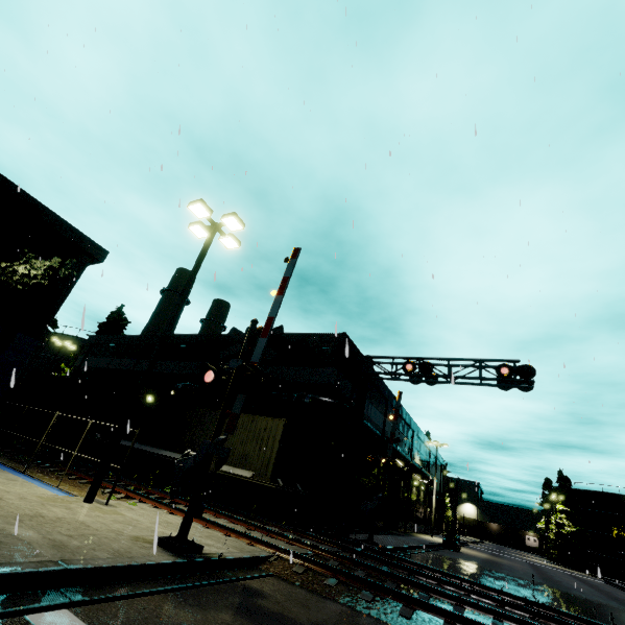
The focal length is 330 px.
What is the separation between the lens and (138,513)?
8865 millimetres

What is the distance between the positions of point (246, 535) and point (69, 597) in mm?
5543

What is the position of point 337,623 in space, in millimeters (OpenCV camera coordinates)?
(427, 5288, 5517)

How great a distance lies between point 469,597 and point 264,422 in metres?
9.54

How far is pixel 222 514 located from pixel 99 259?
47.9 feet

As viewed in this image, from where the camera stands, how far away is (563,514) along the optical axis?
54.7 metres

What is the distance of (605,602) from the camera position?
61.5 ft

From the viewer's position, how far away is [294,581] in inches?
275

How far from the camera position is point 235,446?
15.4 meters

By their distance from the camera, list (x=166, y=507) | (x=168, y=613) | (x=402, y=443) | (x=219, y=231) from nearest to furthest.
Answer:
(x=168, y=613) < (x=166, y=507) < (x=219, y=231) < (x=402, y=443)

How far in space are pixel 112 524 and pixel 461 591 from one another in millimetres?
9855

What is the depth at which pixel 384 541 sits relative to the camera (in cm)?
1868

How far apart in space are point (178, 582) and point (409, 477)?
3502 centimetres

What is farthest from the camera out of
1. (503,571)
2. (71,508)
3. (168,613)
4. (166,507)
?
(503,571)

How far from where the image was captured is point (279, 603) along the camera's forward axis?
5740mm

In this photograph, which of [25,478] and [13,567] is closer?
[13,567]

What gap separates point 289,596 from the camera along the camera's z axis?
20.5 ft

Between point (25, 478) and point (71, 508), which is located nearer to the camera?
point (71, 508)

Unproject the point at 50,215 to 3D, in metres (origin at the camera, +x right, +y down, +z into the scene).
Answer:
(-12.70, -4.64, 16.24)

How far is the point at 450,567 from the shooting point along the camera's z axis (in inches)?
665

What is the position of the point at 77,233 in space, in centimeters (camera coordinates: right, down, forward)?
(-1211, -402, 1726)

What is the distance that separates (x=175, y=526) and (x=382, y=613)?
537 centimetres

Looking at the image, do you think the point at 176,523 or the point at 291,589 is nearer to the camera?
the point at 291,589
